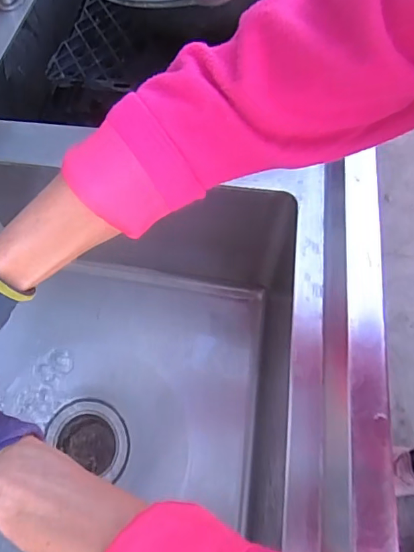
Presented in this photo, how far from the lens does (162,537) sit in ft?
0.87

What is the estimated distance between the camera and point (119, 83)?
559 mm

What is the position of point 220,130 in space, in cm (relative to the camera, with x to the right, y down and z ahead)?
(0.5, -9.5, 29.7)

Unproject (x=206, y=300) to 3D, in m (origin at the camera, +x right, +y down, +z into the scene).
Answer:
(-0.013, 0.028, 0.702)

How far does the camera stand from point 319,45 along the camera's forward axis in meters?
0.24

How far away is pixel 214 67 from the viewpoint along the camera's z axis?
11.22 inches

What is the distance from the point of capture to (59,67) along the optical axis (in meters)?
0.59

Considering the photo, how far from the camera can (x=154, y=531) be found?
0.878 feet

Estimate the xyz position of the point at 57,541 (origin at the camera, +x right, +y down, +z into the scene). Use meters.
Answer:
(-0.088, 0.146, 0.270)

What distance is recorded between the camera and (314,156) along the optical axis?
12.12 inches

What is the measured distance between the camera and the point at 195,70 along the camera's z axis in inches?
11.33

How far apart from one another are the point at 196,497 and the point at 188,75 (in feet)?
1.94

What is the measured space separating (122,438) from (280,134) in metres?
0.47

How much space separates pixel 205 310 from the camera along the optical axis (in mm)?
703

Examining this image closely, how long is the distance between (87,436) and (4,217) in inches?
13.00

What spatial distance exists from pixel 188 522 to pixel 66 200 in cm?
20.0
